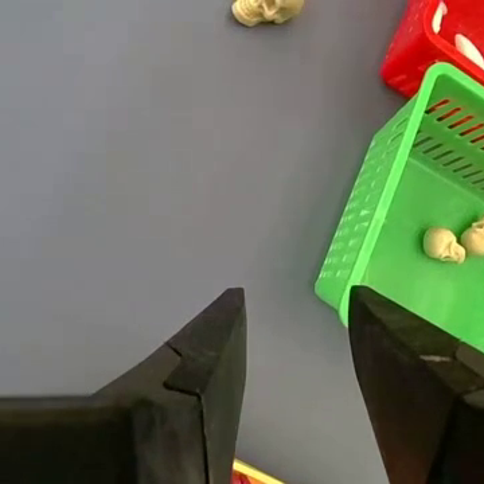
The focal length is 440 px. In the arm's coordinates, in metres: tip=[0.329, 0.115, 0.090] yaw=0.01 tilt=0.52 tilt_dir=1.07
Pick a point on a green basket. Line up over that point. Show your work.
Green basket: at (365, 229)
Spot straight below the gripper: (220, 301)
Gap right in the image ≈ 0.048 m
Gap up in the image ≈ 0.030 m
Image right, in the arm's axes = (cos(yaw), sin(yaw)) = (cos(0.01), sin(0.01)) = (1.000, 0.010)
Image up, in the arm's axes = (-sin(yaw), cos(yaw)) = (-0.010, 1.000)
Move = gap right × image right + gap up × image up = 0.048 × (1.000, 0.010) + 0.030 × (-0.010, 1.000) = (0.048, 0.030) m
Target = tip + move = (0.329, 0.115) + (0.048, 0.030) = (0.377, 0.145) m
Distance to move = √(0.048² + 0.030²) = 0.057 m
Already lined up (within 0.02 m)? 0.057 ≥ 0.02, so no
